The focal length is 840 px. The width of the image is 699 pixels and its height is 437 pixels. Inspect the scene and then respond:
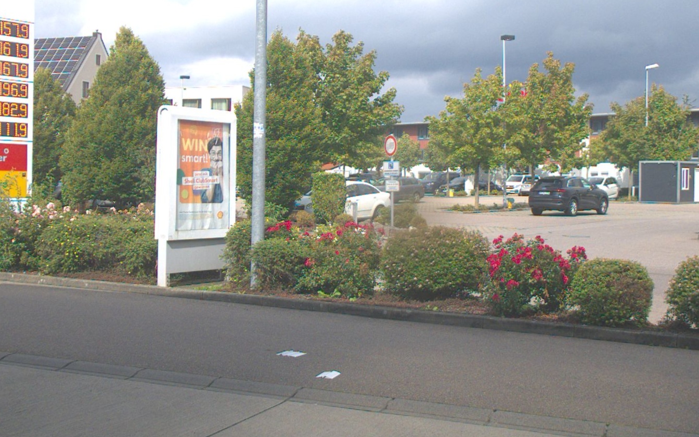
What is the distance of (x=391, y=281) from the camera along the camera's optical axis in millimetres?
10685

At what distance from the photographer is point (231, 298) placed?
11.2 meters

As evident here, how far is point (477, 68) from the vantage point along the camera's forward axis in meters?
38.6

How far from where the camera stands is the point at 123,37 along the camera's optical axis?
33.3m

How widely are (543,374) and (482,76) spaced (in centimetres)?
3280

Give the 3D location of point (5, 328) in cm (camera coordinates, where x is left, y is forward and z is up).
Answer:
(375, 907, -114)

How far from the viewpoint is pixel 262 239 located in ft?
39.5

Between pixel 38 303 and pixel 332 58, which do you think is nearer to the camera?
pixel 38 303

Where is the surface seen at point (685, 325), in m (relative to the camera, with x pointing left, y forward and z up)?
(-3.48, 8.93, -1.06)

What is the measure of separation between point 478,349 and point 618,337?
1631 millimetres

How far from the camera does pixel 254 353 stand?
778 cm

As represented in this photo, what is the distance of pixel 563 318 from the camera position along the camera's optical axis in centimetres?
943

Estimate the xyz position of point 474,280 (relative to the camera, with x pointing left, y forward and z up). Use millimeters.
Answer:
(-1529, 10437, -722)

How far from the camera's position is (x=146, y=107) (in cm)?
3232

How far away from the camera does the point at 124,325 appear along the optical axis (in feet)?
30.5

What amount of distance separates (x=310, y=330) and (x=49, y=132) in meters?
30.7

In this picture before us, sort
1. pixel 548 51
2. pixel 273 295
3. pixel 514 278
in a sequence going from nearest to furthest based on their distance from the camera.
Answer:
1. pixel 514 278
2. pixel 273 295
3. pixel 548 51

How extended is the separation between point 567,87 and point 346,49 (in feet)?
47.5

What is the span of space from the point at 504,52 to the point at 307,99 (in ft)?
58.6

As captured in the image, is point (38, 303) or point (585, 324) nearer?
point (585, 324)

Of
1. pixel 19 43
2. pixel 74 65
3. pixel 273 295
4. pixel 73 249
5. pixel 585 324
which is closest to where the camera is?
pixel 585 324

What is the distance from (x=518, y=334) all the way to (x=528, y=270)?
2.29ft
